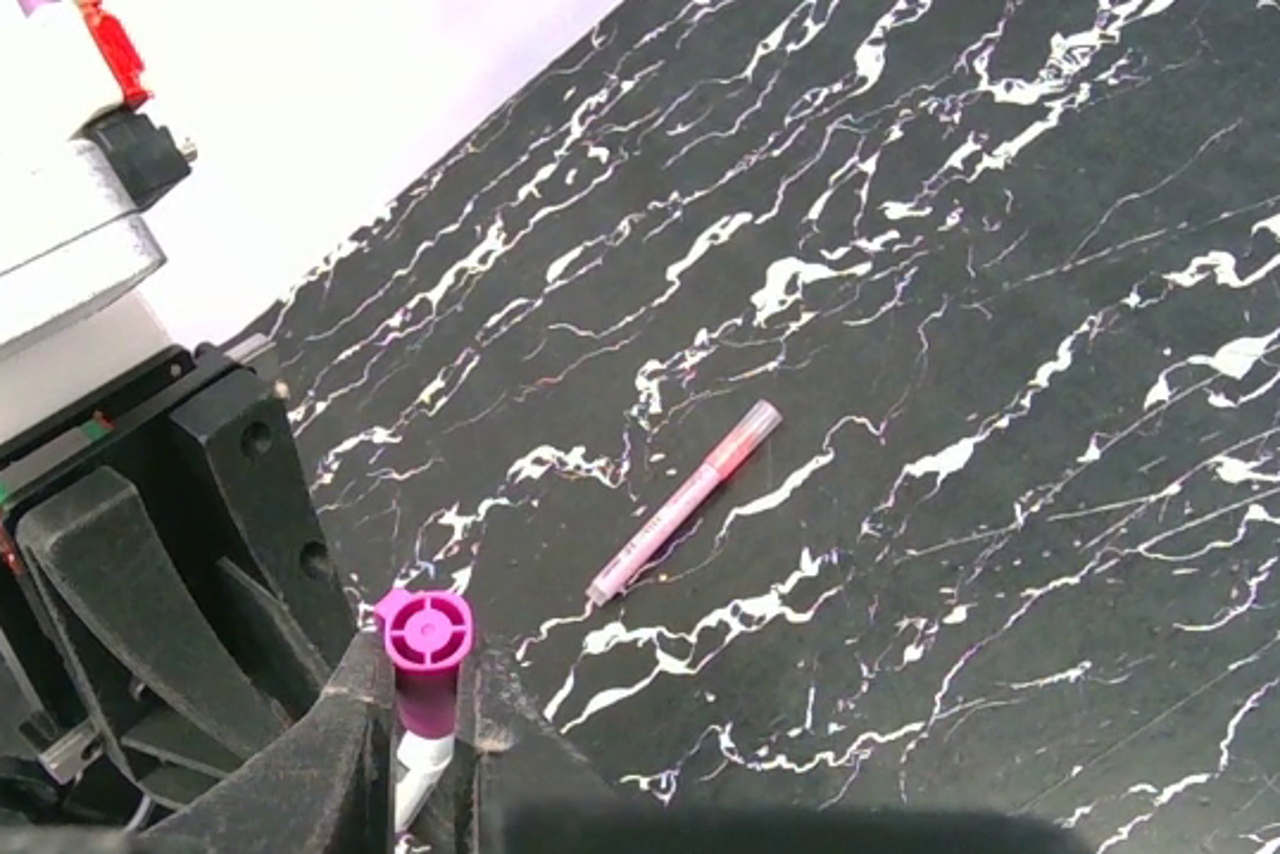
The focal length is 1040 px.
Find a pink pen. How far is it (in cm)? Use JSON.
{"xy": [688, 500], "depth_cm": 46.8}
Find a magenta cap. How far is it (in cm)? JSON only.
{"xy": [424, 643], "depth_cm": 13.2}
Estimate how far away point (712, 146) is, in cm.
56.0
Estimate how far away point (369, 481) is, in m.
0.578
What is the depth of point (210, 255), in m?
0.694
